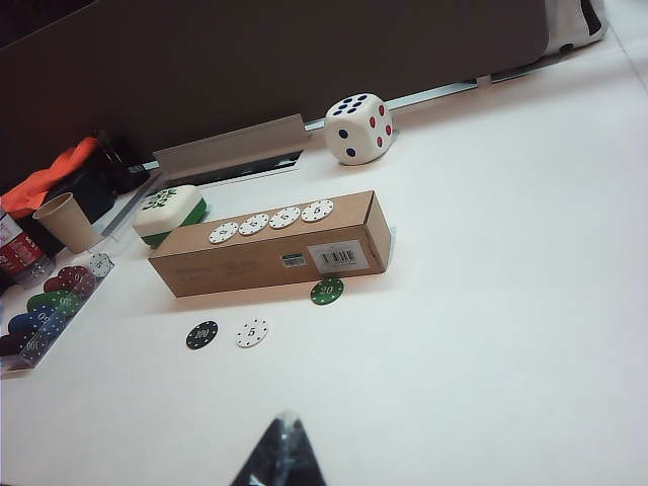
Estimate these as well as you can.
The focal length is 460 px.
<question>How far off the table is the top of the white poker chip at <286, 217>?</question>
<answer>2.7 in.</answer>
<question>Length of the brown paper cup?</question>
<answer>4.2 in.</answer>
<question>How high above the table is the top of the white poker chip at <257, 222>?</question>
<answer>2.7 in.</answer>
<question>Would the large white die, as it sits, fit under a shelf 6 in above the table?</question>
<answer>Yes.</answer>
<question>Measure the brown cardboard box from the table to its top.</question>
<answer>2.6 in.</answer>
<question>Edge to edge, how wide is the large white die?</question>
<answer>4.2 in.</answer>
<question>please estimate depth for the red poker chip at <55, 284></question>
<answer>27.2 in.</answer>
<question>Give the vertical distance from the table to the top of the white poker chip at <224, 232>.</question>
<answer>2.7 in.</answer>
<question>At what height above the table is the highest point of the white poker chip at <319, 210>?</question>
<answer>2.7 in.</answer>
